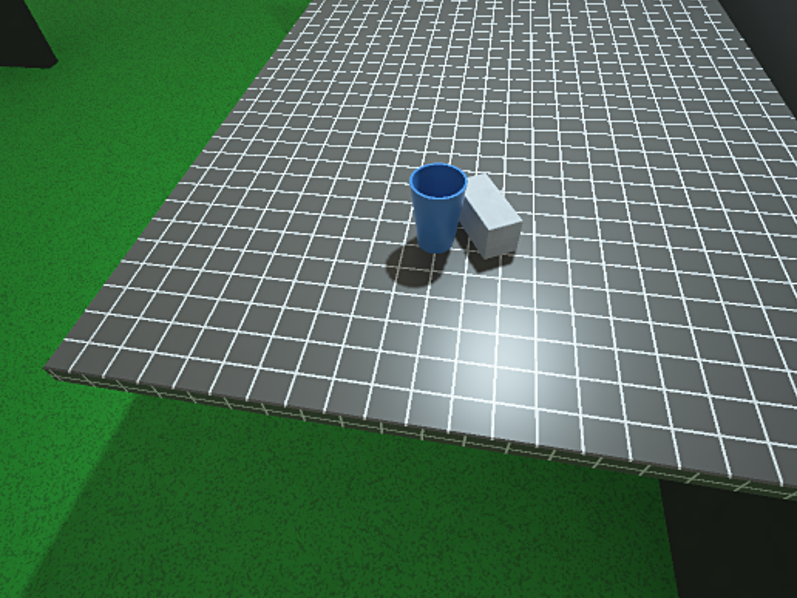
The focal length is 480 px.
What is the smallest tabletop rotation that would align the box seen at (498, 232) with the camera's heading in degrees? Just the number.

18

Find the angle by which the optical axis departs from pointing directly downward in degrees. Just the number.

39

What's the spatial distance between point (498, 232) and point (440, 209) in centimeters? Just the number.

7.7

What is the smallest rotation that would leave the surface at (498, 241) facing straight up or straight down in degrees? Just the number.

90

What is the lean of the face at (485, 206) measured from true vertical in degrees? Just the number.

89

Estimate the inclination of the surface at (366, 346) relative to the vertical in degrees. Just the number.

90

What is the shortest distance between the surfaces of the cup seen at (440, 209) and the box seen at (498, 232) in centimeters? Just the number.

1.4

